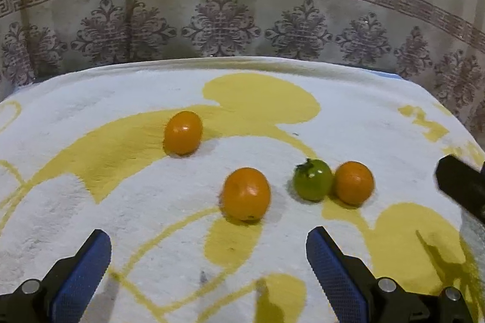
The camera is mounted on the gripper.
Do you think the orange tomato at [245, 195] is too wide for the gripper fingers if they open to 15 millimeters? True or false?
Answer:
True.
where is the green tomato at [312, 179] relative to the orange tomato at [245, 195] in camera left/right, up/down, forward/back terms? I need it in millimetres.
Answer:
58 to the right, then 9 up, then 15 forward
